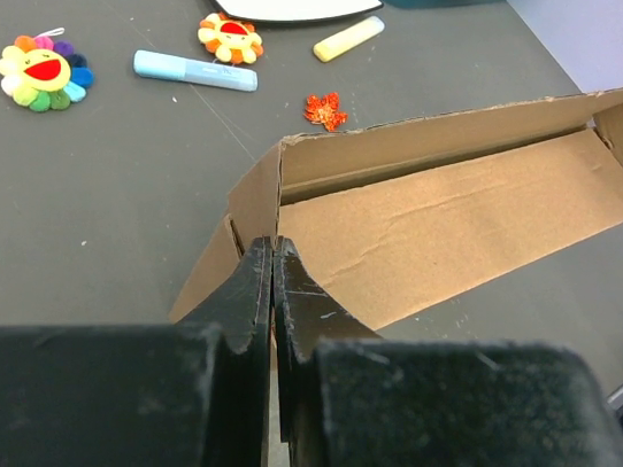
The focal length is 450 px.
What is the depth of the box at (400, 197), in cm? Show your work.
Physical size ≈ 7.9 cm
Opposite edges: (389, 124), (418, 310)
Size in pixels = √((418 − 389)² + (310 − 124)²) = 188 px
Distance = focal length × physical size / size in pixels = 450 × 7.9 / 188 = 18.9 cm
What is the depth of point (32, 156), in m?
0.35
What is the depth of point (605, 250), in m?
0.50
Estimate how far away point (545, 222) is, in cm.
22.9
